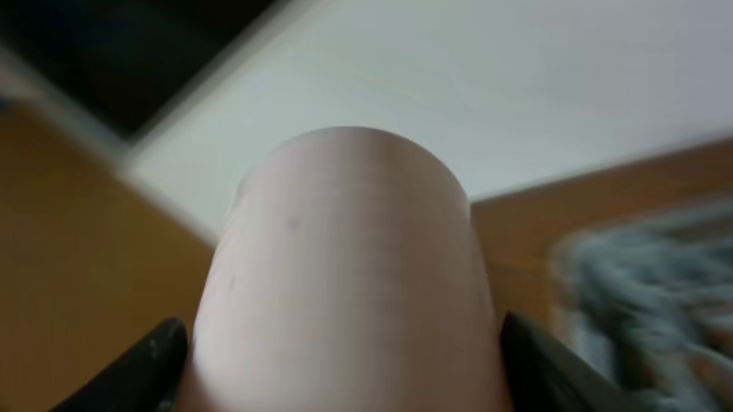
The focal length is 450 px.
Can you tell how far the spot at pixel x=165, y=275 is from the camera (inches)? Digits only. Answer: 41
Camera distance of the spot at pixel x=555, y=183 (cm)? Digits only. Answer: 58
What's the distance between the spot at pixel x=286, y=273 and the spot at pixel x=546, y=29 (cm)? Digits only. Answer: 46
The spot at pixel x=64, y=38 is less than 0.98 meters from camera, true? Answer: yes
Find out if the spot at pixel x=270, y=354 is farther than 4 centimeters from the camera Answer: yes
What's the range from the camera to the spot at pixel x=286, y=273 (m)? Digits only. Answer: 0.08
